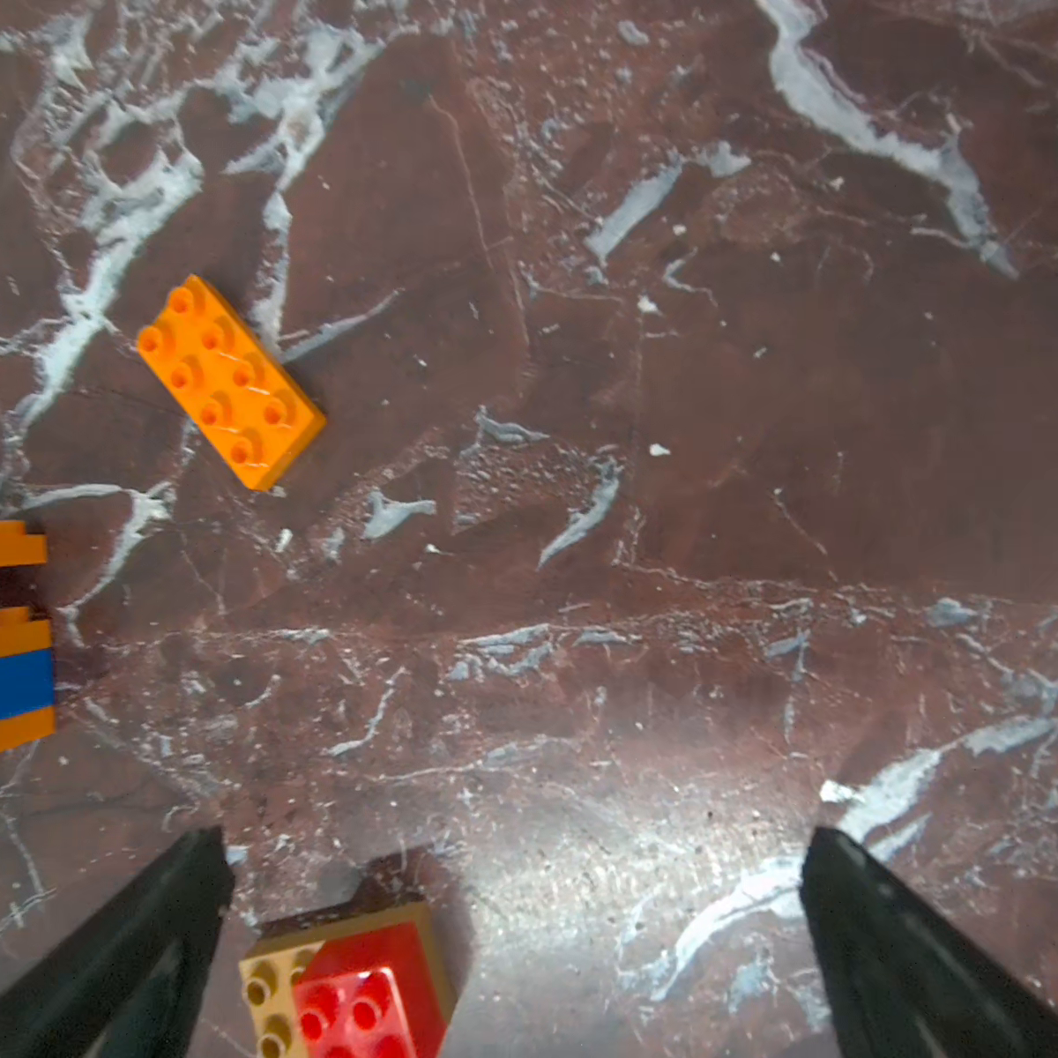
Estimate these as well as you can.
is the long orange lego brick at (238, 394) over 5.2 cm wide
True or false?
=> False
